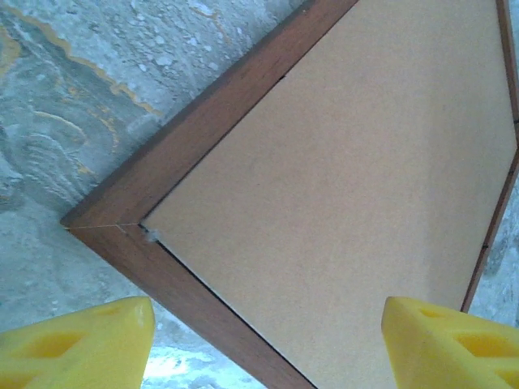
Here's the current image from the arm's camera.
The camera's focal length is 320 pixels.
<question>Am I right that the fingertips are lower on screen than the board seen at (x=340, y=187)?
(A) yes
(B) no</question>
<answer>A</answer>
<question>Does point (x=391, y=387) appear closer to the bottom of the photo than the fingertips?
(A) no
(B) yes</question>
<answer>B</answer>
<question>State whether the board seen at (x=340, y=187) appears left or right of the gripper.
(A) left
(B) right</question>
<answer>B</answer>
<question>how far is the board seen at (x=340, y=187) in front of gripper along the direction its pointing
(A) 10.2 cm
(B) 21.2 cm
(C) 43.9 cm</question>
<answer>A</answer>
